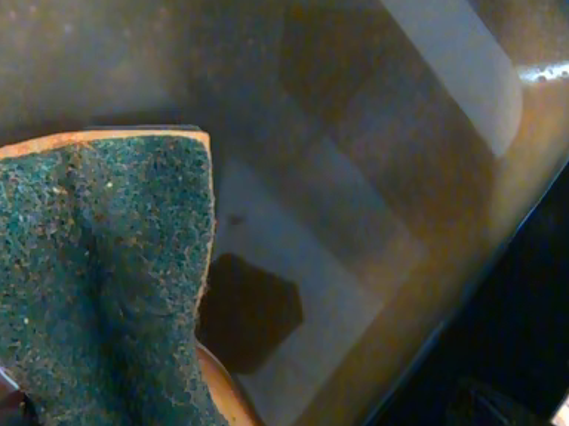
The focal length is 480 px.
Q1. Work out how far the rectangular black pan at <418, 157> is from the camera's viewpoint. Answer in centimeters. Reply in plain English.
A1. The camera depth at the rectangular black pan at <418, 157> is 13.9cm.

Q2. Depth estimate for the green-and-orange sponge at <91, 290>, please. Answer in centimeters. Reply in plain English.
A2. Measured from the camera, the green-and-orange sponge at <91, 290> is 8.2cm away.

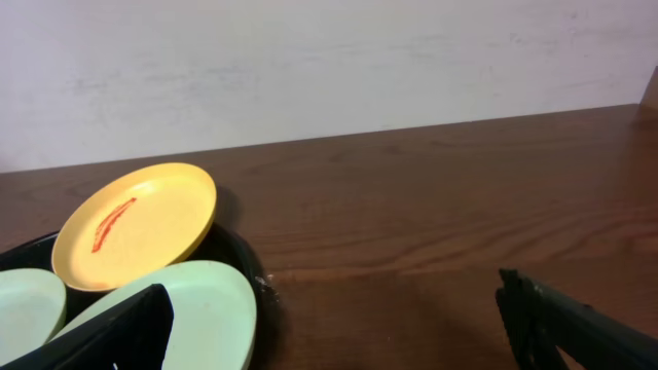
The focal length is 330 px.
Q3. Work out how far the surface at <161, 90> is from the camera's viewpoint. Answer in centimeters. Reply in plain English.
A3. The camera depth at the surface at <161, 90> is 57.0cm.

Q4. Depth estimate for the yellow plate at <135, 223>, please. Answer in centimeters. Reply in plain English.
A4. Measured from the camera, the yellow plate at <135, 223> is 39.6cm away.

